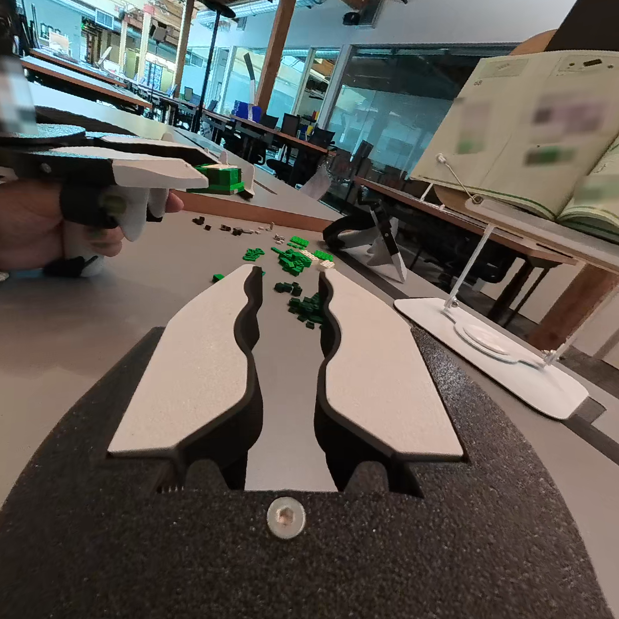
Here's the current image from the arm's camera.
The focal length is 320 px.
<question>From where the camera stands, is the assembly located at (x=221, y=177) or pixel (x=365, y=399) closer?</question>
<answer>Pixel (x=365, y=399)</answer>
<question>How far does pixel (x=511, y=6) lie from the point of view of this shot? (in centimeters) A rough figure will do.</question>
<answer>337 centimeters</answer>
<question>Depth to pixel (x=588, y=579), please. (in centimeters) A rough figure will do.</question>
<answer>5 centimeters</answer>
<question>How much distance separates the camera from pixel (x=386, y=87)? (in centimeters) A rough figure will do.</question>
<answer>472 centimeters</answer>
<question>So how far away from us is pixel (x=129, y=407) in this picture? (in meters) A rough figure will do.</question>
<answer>0.07 meters</answer>
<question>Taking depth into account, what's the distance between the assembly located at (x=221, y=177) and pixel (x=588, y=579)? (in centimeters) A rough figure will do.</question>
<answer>22 centimeters</answer>
